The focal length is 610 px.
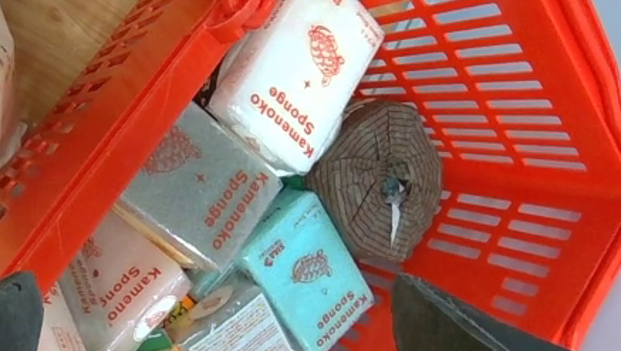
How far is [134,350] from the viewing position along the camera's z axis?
0.351 meters

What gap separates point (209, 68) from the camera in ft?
0.740

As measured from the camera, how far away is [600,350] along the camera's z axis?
0.408 meters

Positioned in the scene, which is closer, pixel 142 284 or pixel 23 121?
pixel 142 284

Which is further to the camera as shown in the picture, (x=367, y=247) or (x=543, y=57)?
(x=367, y=247)

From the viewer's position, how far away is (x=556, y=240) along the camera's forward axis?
0.439 meters

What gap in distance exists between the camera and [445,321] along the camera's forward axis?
4.50 inches

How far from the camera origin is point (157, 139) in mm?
219

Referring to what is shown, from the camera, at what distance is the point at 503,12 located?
0.360 meters

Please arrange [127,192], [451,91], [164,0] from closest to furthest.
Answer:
[127,192], [164,0], [451,91]

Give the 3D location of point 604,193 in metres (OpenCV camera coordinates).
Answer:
(0.194, 0.013, 0.438)

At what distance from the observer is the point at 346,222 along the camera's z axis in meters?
0.434

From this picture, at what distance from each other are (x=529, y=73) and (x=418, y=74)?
0.076 m

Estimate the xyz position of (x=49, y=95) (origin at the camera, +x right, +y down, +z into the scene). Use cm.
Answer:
(-18.0, -5.5, 40.3)

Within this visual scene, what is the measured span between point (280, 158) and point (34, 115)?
175mm

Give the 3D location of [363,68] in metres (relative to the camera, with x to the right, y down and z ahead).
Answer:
(0.031, -0.067, 0.398)

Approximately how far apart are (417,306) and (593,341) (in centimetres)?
33.5

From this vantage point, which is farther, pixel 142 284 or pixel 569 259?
pixel 569 259

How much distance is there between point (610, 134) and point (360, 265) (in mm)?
190

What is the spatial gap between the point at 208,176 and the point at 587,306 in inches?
9.76

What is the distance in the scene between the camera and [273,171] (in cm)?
38.8

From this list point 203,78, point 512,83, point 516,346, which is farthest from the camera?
point 512,83

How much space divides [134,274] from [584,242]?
0.294 metres
